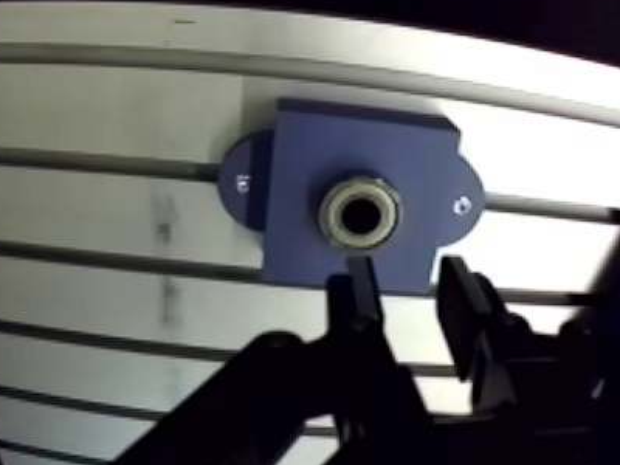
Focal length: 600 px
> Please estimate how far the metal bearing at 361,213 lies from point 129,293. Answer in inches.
Looks like 5.0 in.
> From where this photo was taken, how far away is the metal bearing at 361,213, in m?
Close to 0.243 m.
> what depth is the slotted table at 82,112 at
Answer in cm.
I'd estimate 24.9 cm.
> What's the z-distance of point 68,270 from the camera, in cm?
Depth: 28.3 cm.
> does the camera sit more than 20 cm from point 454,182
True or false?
True
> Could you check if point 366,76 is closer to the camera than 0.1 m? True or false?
False
